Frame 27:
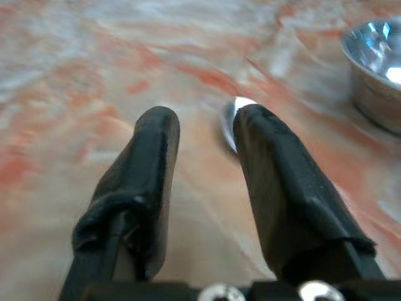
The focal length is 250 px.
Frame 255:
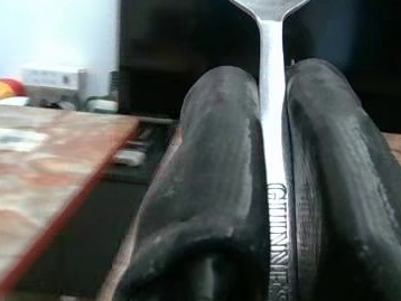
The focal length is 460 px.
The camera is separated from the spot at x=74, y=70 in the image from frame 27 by 25 cm.
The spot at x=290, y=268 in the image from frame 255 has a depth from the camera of 7 cm.
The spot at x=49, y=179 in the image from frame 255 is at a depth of 57 cm.
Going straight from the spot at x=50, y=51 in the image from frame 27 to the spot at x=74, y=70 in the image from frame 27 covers 6 cm.
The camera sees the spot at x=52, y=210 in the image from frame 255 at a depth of 50 cm.
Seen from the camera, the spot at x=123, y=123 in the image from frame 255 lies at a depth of 84 cm.
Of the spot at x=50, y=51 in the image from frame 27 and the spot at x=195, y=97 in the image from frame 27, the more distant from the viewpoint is the spot at x=50, y=51 in the image from frame 27.
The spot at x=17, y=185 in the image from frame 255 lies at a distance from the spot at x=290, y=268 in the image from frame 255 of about 53 cm.
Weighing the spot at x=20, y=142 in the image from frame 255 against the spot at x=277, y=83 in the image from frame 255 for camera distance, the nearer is the spot at x=277, y=83 in the image from frame 255.
